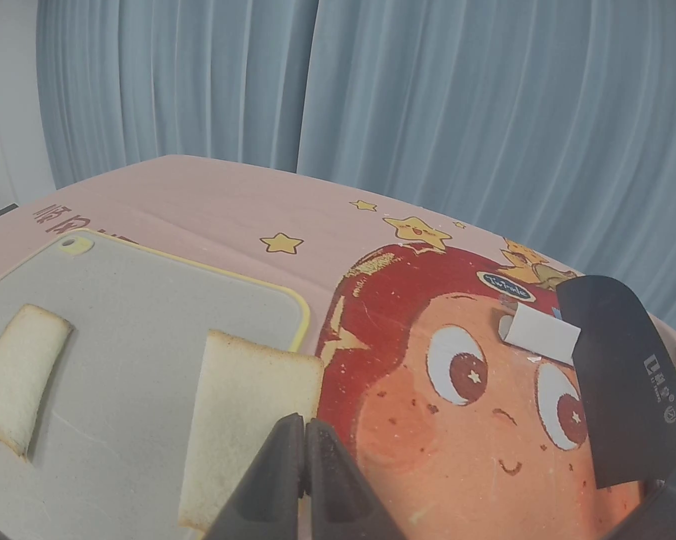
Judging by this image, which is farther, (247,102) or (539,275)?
(247,102)

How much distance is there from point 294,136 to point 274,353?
947mm

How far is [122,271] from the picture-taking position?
152 millimetres

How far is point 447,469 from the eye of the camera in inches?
3.66

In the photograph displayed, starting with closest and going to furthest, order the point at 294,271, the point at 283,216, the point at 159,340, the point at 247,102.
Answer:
the point at 159,340
the point at 294,271
the point at 283,216
the point at 247,102

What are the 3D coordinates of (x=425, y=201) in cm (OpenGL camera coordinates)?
(29.5, 23.1, -86.0)

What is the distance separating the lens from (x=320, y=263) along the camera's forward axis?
0.21 meters

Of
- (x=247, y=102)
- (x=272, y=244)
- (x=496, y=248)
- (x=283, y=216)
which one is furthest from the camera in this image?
(x=247, y=102)

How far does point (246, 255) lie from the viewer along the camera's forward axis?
0.20 m

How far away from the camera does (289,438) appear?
73 mm

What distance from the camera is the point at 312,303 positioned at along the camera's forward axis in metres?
0.17

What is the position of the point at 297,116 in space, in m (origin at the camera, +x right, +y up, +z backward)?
(-0.132, 0.544, -0.851)

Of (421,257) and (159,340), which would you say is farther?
(421,257)

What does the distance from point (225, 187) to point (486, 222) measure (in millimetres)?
803

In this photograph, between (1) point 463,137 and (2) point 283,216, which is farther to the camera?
(1) point 463,137

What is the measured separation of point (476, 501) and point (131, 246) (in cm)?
27.9

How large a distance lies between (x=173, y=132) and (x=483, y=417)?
1.50 m

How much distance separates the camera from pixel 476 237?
1.108ft

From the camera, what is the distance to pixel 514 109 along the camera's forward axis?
62.3 cm

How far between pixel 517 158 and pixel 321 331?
85.6cm

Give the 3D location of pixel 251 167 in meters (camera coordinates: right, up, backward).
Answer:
(-0.150, 0.185, -0.437)

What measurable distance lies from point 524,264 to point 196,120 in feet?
4.32

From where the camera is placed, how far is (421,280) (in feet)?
0.71
